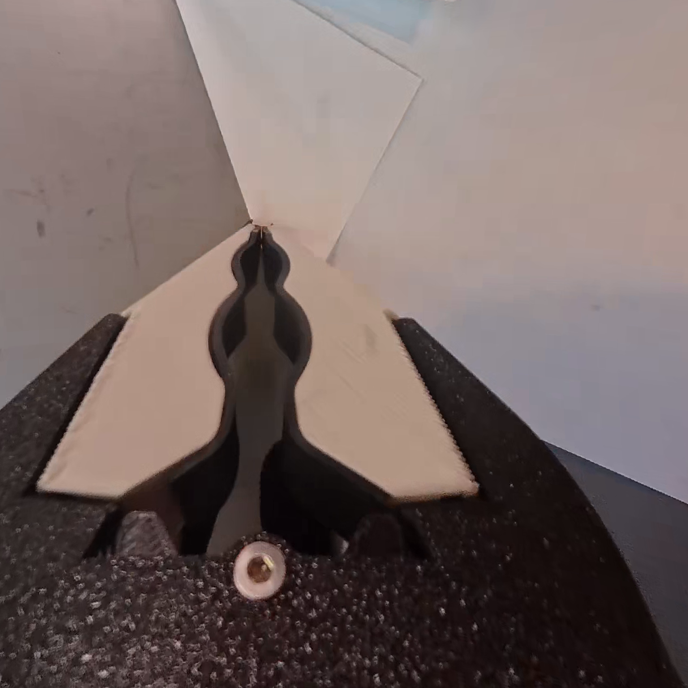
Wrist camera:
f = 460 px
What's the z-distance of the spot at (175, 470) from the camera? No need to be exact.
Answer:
7 cm
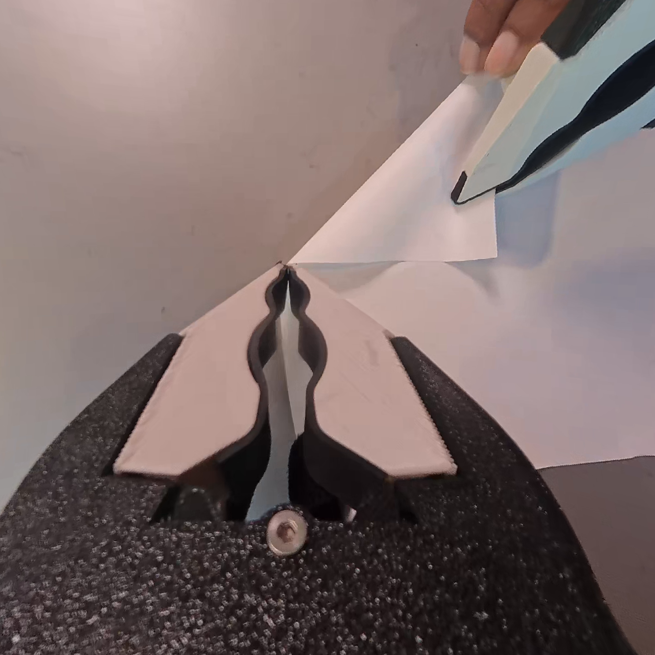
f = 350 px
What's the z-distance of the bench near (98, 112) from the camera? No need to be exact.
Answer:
14 cm
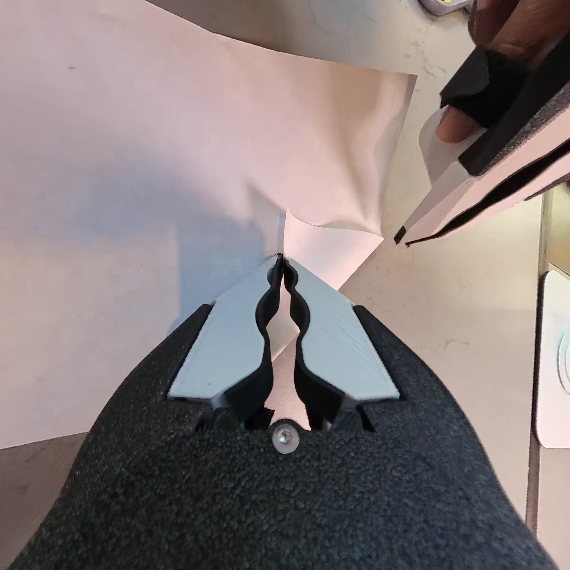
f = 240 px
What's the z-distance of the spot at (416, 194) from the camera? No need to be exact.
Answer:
22 cm
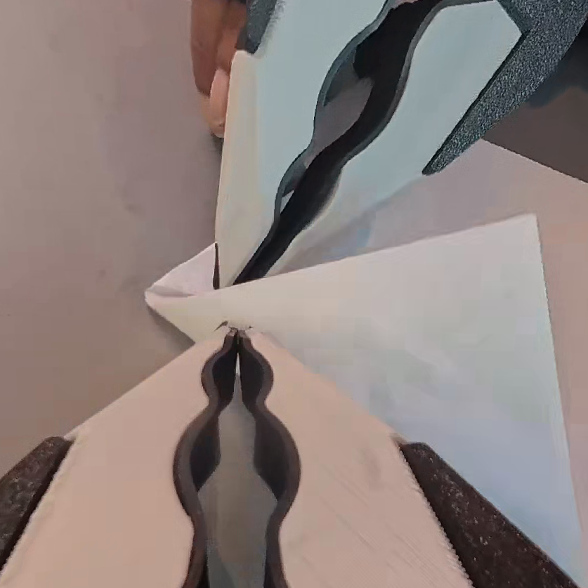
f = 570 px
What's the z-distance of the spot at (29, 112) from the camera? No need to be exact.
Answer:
18 cm
